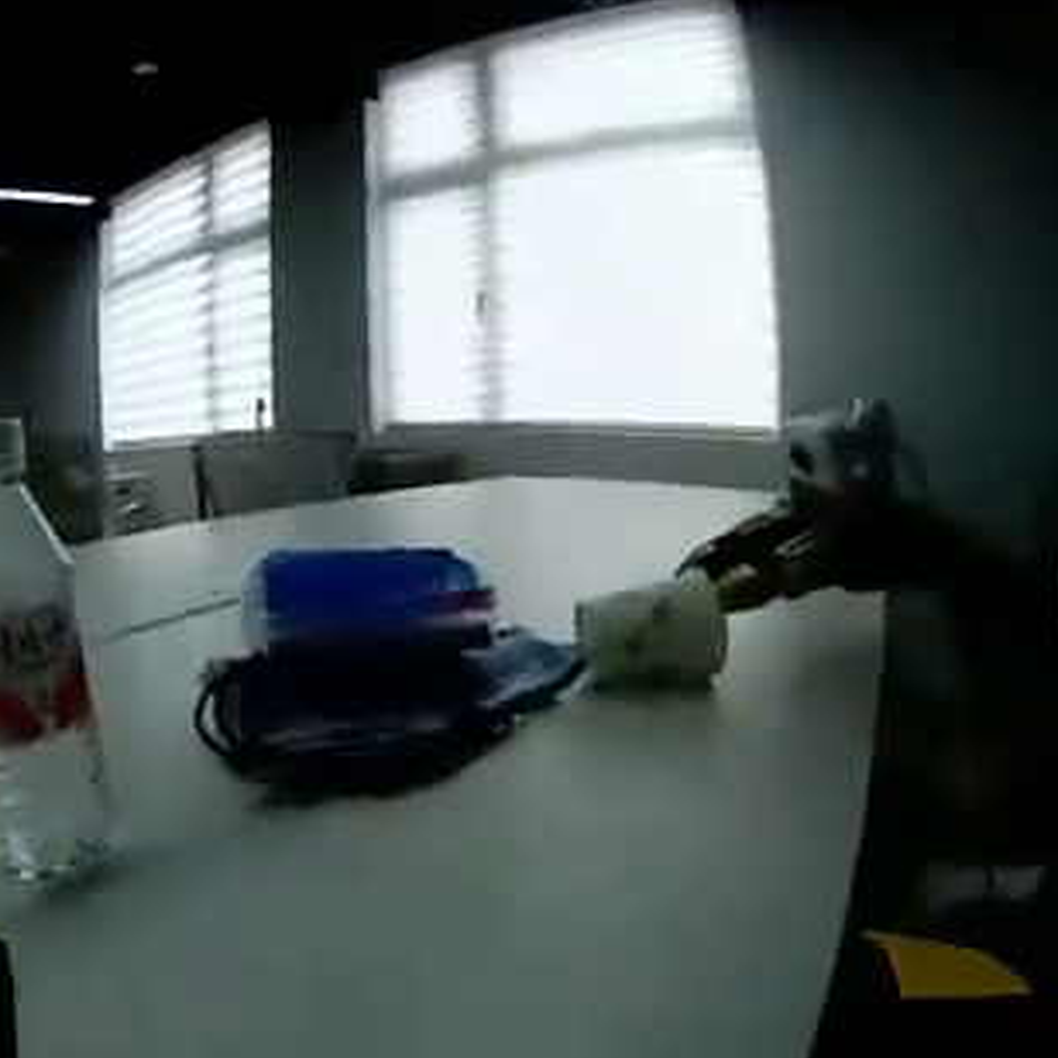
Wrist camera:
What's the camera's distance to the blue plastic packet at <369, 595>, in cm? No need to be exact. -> around 42 centimetres
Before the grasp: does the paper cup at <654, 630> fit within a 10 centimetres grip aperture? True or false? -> true
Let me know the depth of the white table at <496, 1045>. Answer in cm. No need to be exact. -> around 18 centimetres
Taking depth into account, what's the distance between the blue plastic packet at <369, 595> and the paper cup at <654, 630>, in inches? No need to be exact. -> around 7 inches
